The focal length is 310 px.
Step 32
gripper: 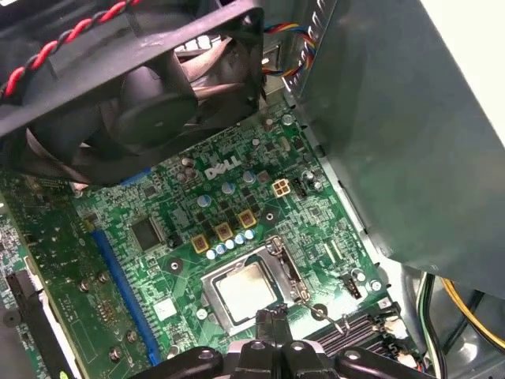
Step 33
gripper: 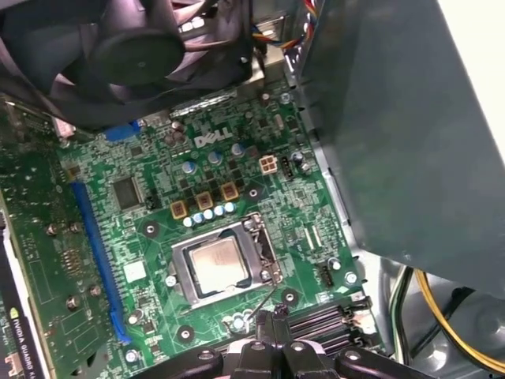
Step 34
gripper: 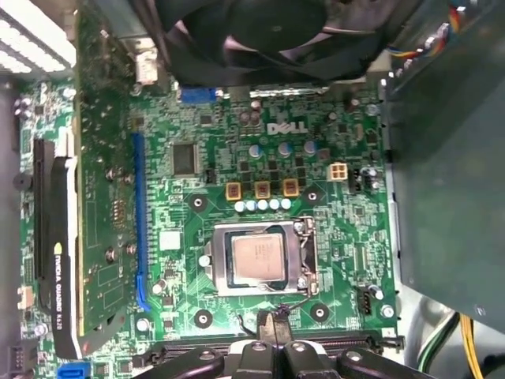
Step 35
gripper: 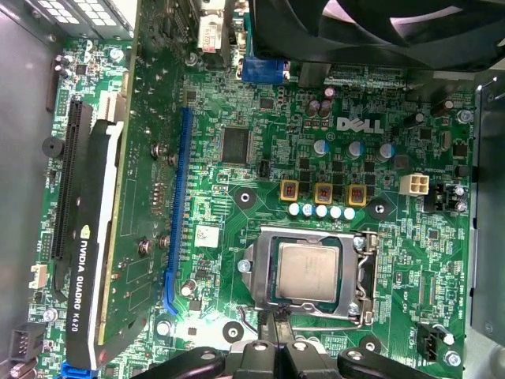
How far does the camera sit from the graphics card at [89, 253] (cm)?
roughly 10.7 cm
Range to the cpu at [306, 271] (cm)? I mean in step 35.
roughly 16.7 cm
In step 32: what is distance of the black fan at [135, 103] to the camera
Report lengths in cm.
roughly 11.0 cm
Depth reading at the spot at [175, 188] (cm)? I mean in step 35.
roughly 16.8 cm
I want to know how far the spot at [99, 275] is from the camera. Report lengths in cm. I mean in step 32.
roughly 19.2 cm
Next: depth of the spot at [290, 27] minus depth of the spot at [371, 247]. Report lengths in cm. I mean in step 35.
roughly -5.7 cm
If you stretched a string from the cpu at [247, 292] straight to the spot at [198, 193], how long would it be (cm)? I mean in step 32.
roughly 7.6 cm
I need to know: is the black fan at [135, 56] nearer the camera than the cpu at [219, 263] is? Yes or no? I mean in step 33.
yes
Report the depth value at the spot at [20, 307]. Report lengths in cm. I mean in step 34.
roughly 19.6 cm
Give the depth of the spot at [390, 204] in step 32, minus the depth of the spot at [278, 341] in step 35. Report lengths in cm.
5.4 cm
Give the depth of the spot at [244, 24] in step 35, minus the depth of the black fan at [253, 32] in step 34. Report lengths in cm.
4.6 cm
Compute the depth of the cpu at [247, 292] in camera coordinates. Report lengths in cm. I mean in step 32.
roughly 21.3 cm
